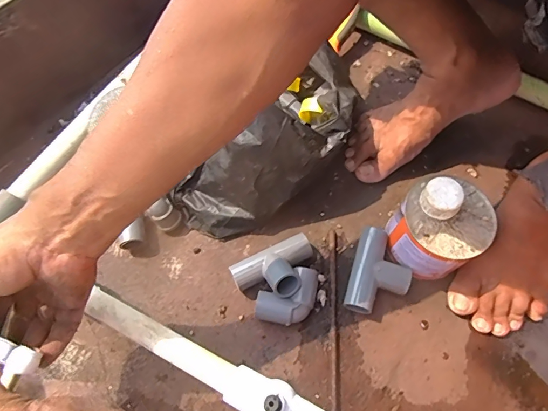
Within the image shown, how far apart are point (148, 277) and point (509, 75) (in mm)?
523

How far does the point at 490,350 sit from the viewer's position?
0.477 metres

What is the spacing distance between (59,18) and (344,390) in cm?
58.4

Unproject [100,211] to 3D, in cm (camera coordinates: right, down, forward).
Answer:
(-13.1, 0.4, 31.0)

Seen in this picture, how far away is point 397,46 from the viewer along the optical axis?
673mm

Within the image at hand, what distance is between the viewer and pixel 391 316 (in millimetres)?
495

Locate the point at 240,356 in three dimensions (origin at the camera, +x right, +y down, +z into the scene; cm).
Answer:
(-3.9, 17.7, 47.9)

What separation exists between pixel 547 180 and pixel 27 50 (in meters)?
0.590

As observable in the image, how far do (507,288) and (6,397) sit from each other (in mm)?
492

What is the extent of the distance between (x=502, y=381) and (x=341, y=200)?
0.923 feet

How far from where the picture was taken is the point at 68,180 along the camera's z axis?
11.99 inches

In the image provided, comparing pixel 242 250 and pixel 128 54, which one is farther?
pixel 128 54

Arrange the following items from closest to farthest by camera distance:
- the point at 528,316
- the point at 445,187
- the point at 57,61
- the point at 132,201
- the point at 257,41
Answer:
1. the point at 257,41
2. the point at 132,201
3. the point at 445,187
4. the point at 528,316
5. the point at 57,61

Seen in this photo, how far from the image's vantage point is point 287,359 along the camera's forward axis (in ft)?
1.561

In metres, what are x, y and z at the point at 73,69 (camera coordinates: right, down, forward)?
(-0.291, -0.196, 0.593)

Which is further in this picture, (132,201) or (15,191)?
(15,191)

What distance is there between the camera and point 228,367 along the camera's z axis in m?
0.381

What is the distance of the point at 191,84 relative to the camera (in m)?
0.283

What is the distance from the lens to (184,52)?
10.93 inches

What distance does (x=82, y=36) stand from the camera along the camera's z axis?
0.576m

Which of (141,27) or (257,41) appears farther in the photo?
(141,27)

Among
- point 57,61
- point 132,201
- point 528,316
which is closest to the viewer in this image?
point 132,201

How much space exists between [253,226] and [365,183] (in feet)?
0.549
